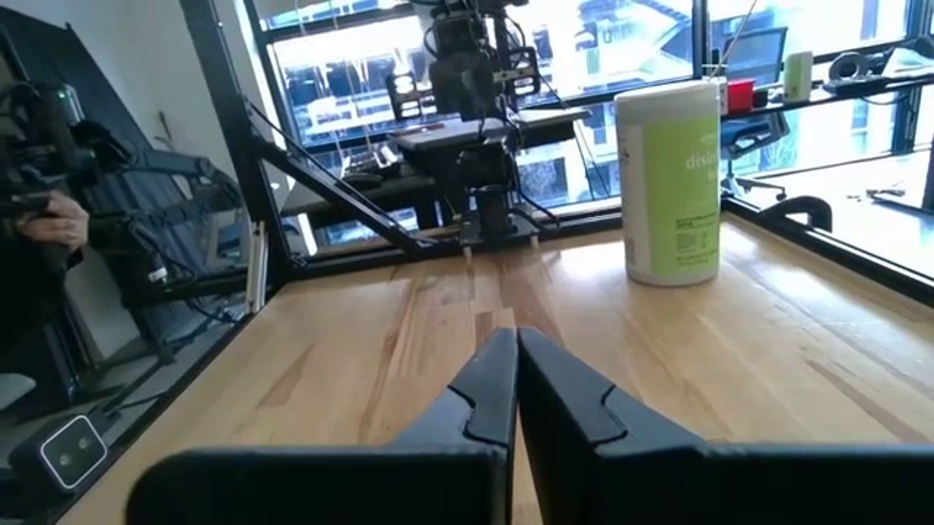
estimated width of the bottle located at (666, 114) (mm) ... 97
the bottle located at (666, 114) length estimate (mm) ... 210
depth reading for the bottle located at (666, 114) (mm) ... 464
